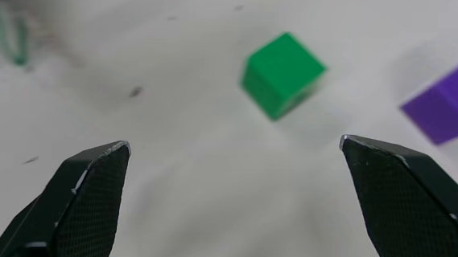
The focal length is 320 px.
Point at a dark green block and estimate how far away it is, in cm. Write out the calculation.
Position in the image: (282, 71)
Edge pixels: (253, 98), (307, 50)
Apparent span = sqrt((307 - 253)^2 + (98 - 50)^2) = 72 px
Physical span: about 3.7 cm
Depth = focal length * physical span / apparent span = 320 * 3.7 / 72 = 16.4 cm
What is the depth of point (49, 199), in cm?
6.4
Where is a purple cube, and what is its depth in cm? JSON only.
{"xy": [435, 111], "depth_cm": 15.9}
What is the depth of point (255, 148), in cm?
16.1
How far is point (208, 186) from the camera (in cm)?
14.9
